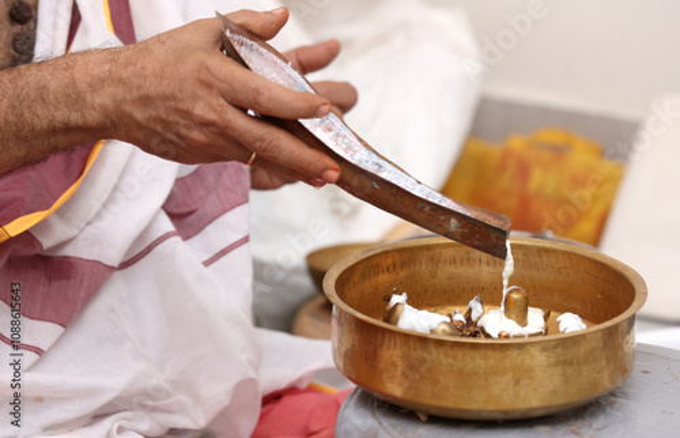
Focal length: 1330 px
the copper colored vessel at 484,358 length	220 millimetres
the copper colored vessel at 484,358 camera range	931 millimetres
